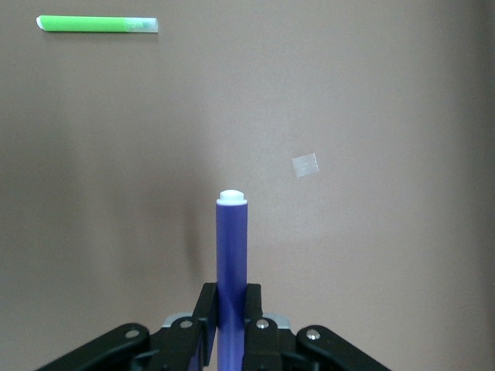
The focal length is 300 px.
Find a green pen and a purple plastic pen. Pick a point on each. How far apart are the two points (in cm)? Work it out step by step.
Green pen: pixel (52, 23), depth ≈ 33.9 cm
Purple plastic pen: pixel (230, 204), depth ≈ 14.6 cm
Gap across the image ≈ 29.2 cm
Depth gap = 33.9 - 14.6 = 19.3 cm
Straight-line distance = sqrt(gap across the image^2 + depth gap^2) = sqrt(29.2^2 + 19.3^2) = 35.0 cm
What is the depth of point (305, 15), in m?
0.359
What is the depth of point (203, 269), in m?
0.370
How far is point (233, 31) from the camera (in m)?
0.356
